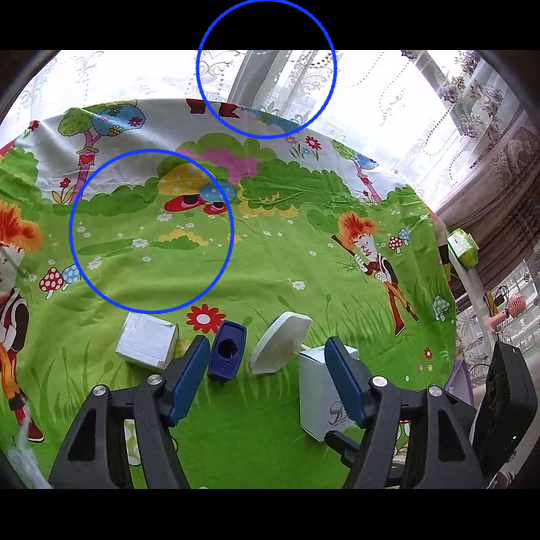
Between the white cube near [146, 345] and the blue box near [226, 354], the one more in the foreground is the white cube.
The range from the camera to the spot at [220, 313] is 21 centimeters.
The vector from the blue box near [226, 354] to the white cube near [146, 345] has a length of 7 centimeters.
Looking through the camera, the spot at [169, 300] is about 20 centimeters away.
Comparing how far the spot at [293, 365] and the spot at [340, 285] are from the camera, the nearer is the spot at [293, 365].
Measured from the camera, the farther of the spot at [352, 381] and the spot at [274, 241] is the spot at [274, 241].
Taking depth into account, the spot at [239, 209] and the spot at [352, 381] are 29 centimeters apart.
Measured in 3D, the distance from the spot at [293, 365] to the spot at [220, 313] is 9 centimeters.
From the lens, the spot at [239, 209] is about 31 centimeters away.
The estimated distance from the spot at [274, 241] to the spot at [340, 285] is 12 centimeters.
